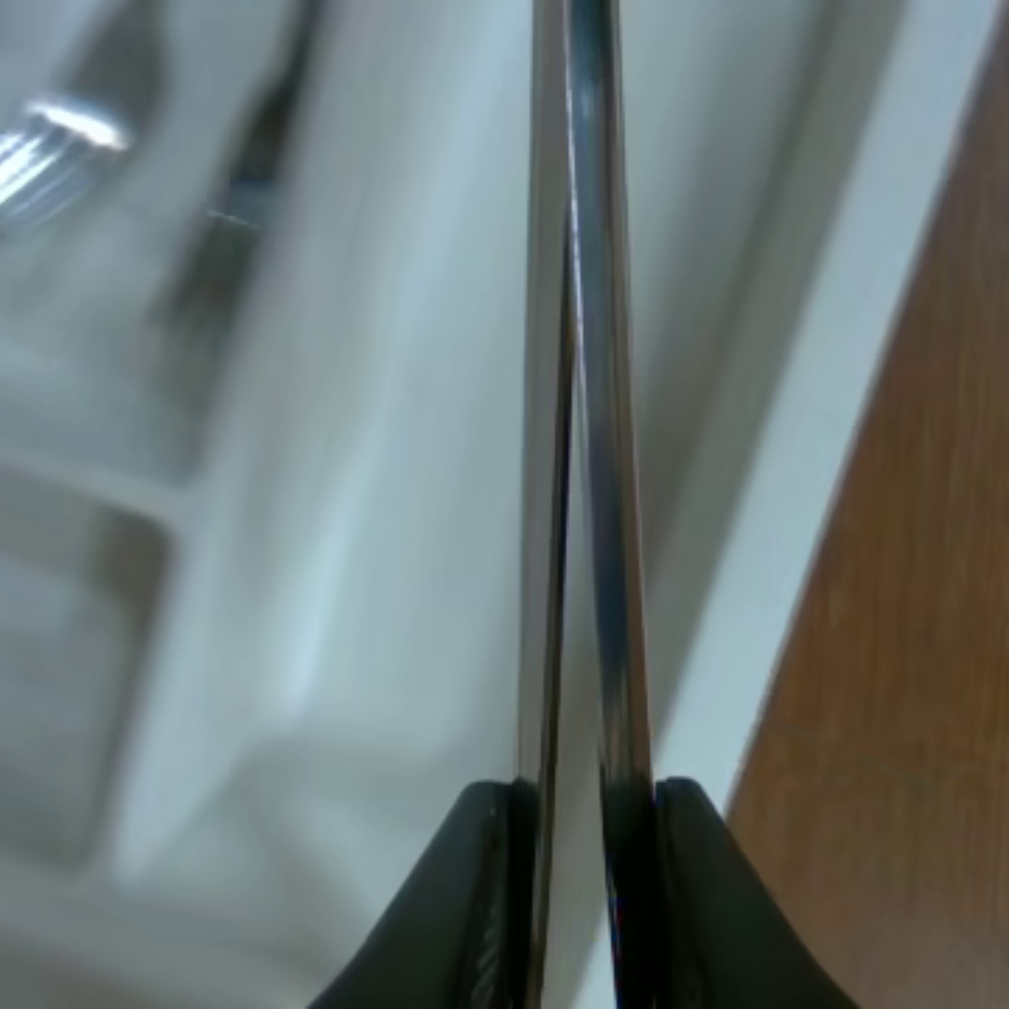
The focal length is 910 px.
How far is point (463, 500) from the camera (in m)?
0.216
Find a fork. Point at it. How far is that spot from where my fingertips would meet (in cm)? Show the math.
Where the fingertips would meet: pixel (583, 829), depth ≈ 9.5 cm
Fork: pixel (49, 158), depth ≈ 21.6 cm
Ahead = object depth − fingertip depth = 21.6 − 9.5 = 12.1 cm
Right of the fingertips ≈ -12.9 cm
Down from the fingertips ≈ -11.7 cm
Distance = √(ahead² + right² + down²) = √(12.1² + (-12.9)² + (-11.7)²) = 21.2 cm
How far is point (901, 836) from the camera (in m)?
0.213
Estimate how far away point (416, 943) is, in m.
0.062
